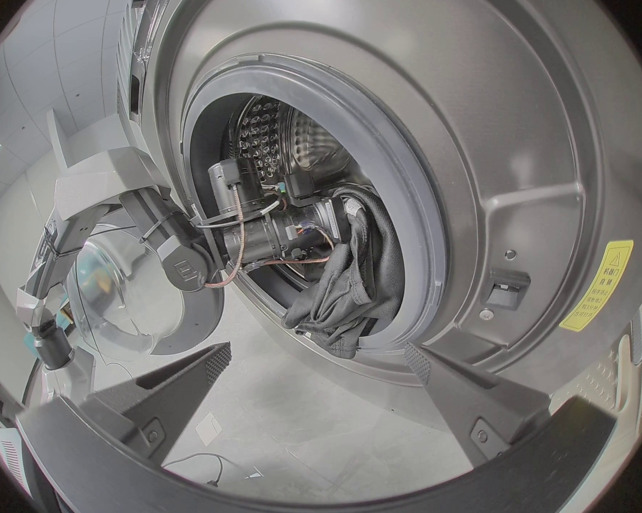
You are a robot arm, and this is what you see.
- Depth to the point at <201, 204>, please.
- ~24.0 cm
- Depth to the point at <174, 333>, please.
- ~35.2 cm
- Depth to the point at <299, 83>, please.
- ~6.7 cm
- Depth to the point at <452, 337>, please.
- ~11.2 cm
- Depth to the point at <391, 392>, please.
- ~25.1 cm
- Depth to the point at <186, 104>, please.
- ~11.9 cm
